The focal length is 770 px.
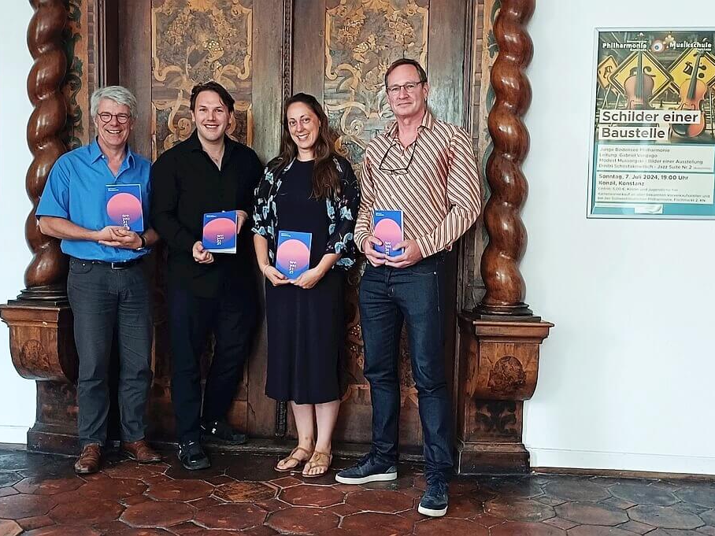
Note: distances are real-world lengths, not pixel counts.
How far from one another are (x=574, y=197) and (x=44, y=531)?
2.53 metres

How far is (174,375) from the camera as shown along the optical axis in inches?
133

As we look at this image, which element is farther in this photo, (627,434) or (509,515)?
(627,434)

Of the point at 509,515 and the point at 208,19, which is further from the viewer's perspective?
the point at 208,19

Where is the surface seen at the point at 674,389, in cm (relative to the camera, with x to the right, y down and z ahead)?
(141, 55, 348)

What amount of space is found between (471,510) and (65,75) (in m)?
2.63

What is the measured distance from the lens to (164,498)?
117 inches

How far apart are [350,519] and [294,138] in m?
1.52

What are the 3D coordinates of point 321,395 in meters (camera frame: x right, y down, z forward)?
(-0.15, 0.54, 3.23)

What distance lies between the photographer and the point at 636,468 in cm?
348

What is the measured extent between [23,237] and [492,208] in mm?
2204

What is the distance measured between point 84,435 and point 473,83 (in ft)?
7.69

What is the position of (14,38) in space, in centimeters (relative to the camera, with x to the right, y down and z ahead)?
(-162, -108, 357)

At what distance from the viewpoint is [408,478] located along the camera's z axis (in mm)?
3299

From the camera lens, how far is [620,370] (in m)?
3.48

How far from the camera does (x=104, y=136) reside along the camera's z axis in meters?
3.28

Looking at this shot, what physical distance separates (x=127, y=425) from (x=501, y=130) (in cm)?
212

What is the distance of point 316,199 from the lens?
3160mm

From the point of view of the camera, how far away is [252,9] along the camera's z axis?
12.0ft

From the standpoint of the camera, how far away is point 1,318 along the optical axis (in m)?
3.42
